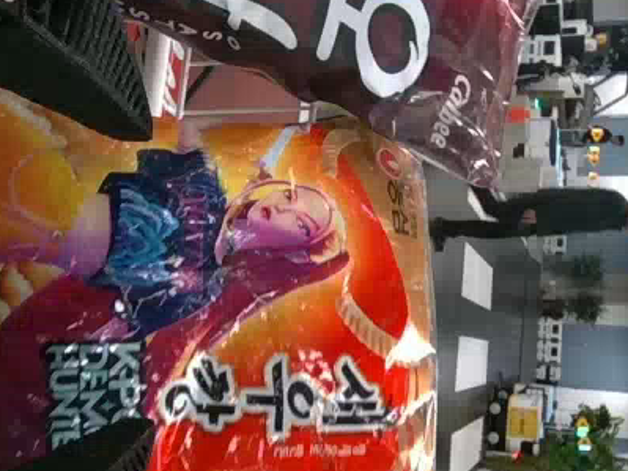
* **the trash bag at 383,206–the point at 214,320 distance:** Not visible.
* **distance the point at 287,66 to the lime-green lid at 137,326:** Can't see any lime-green lid.
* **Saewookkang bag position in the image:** 307,328
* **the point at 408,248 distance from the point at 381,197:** 2.5 cm.
